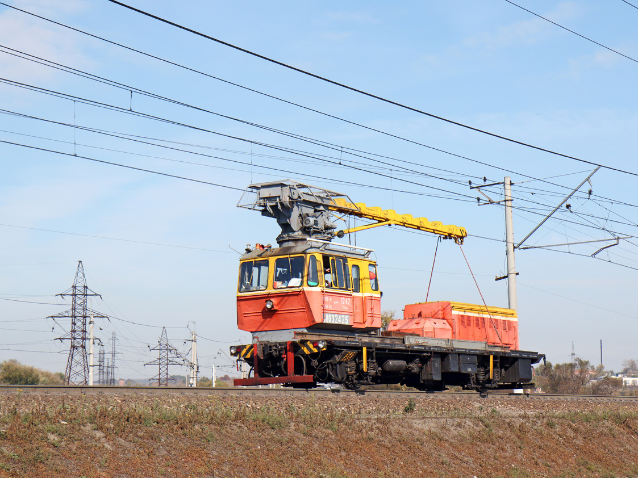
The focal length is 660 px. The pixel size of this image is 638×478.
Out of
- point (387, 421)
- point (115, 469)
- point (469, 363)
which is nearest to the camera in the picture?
point (115, 469)

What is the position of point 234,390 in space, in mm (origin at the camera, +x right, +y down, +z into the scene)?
(-2442, 4405, 19287)

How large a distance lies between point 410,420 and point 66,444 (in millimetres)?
10383

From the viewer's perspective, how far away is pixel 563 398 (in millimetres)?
28565

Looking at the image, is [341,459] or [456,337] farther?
[456,337]

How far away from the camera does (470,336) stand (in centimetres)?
2407

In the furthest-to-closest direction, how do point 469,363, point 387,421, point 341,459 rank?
point 469,363 > point 387,421 > point 341,459

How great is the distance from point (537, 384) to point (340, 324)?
4692 centimetres

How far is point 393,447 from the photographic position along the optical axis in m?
17.9

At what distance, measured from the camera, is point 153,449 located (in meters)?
13.9

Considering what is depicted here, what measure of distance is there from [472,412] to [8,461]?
1536cm

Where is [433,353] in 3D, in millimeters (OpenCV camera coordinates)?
(3778, 3808, 21770)

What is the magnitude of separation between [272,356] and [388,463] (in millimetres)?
4673

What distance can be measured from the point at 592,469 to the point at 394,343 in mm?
7822

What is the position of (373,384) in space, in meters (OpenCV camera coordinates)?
(1.66, 4.42, 20.09)

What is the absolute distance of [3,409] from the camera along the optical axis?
1383 centimetres

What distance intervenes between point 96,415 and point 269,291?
20.9 feet

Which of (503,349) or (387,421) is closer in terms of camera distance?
(387,421)

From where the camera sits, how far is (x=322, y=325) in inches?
736

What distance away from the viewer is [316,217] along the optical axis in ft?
66.4

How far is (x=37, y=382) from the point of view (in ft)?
183

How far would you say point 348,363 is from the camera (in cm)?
1878

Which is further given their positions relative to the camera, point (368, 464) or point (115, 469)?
point (368, 464)
